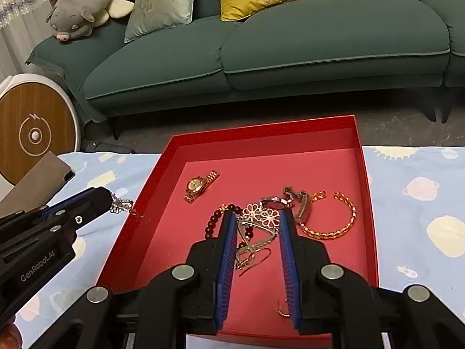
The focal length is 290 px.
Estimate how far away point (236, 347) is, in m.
0.188
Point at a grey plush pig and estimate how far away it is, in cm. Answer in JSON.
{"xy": [79, 10], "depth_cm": 99.5}
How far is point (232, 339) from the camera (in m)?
0.177
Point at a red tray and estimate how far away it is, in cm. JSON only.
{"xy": [314, 155], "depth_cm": 34.4}
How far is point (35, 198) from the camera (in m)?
0.409
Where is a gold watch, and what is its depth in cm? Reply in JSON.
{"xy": [198, 184], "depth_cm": 33.7}
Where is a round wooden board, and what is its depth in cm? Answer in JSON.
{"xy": [30, 124], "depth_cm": 88.5}
